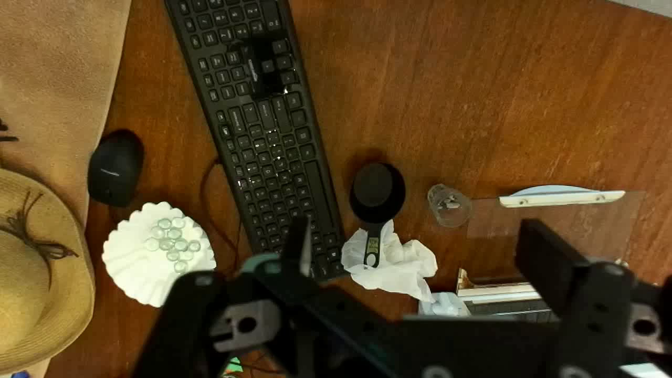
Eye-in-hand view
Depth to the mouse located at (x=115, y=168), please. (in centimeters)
About 49.6 cm.
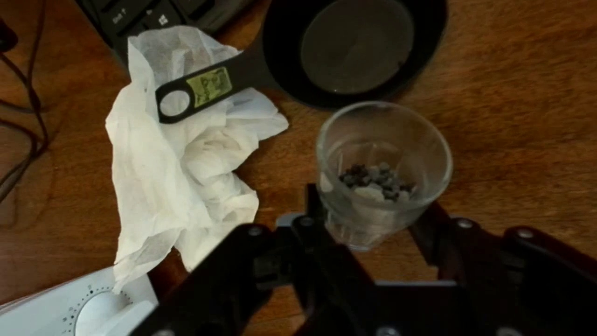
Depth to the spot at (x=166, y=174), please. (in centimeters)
About 19.6 cm.
